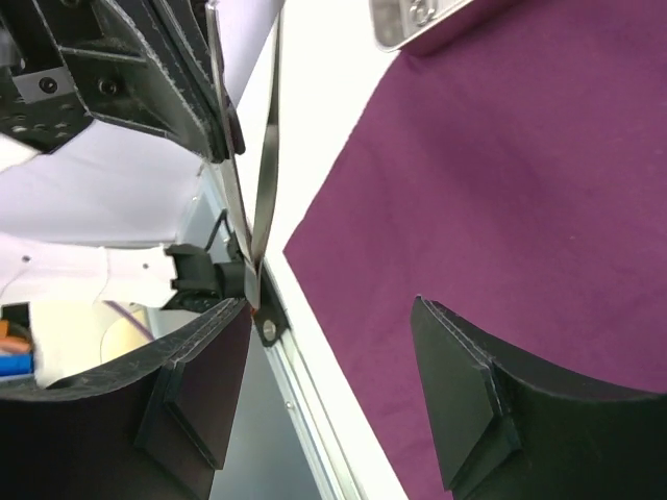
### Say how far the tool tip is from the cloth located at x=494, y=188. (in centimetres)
23.8 cm

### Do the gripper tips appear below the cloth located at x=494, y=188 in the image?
yes

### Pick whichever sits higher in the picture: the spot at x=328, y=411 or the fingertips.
the fingertips

